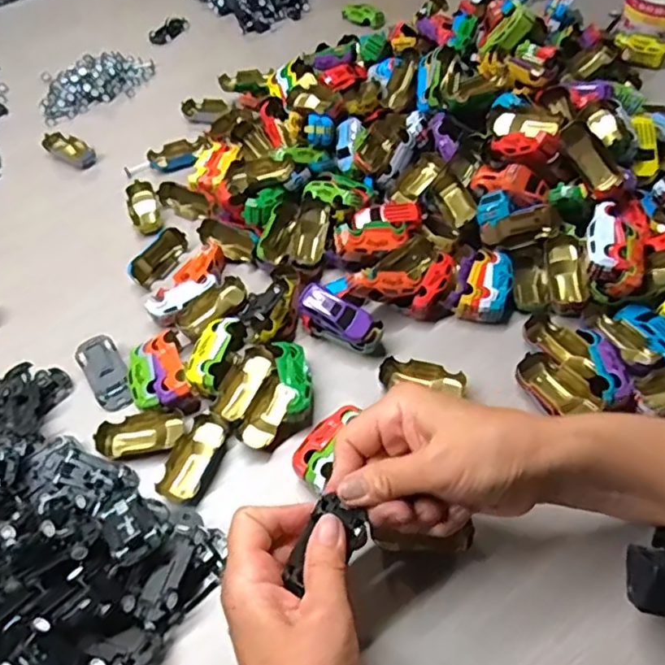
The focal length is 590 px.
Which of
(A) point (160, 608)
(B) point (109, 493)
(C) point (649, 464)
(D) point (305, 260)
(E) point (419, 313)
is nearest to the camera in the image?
(C) point (649, 464)

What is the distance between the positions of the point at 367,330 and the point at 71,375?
245 millimetres

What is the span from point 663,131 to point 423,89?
0.23 meters

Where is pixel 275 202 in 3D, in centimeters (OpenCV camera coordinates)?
(-5.3, -12.0, 54.5)

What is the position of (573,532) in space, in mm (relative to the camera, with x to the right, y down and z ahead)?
(153, 127, 376)

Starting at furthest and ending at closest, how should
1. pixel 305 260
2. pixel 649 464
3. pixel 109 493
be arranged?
pixel 305 260 > pixel 109 493 > pixel 649 464

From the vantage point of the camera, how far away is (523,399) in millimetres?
431

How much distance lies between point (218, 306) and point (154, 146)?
0.26 meters

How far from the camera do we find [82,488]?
0.41 meters

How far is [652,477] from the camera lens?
30.8cm

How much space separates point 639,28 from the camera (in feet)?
2.19

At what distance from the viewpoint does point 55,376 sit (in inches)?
19.03

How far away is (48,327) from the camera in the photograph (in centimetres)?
52.1

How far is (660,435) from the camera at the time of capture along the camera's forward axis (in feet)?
1.03

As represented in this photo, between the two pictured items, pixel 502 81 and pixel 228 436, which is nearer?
pixel 228 436

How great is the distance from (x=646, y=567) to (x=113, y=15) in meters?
0.92

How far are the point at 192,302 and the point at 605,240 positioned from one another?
33.8cm

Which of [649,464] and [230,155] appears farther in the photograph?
[230,155]

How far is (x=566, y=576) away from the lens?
1.210 feet

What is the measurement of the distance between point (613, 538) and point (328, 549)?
0.617ft

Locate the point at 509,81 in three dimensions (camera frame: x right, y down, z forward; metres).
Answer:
(0.175, -0.248, 0.576)

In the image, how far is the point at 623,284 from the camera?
45.2 centimetres

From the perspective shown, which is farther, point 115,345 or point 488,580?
point 115,345
